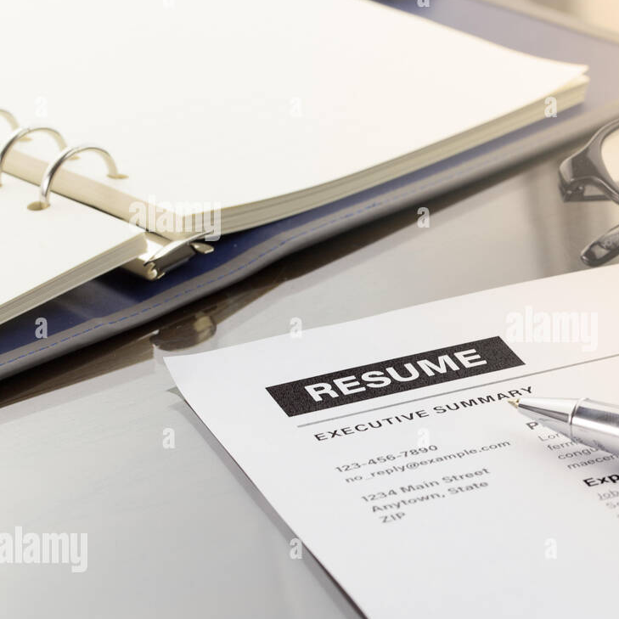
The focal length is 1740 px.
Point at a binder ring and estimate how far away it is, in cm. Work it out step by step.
Pixel: (61, 163)
Endpoints: (26, 207), (107, 153)
Apparent size = √((107 − 26)² + (207 − 153)²) = 97 px
True size ≈ 2.5 cm
Depth = focal length × true size / apparent size = 1740 × 2.5 / 97 = 44.8 cm
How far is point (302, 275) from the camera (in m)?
0.451
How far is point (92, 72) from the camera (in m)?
0.522
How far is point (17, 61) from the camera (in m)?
0.533
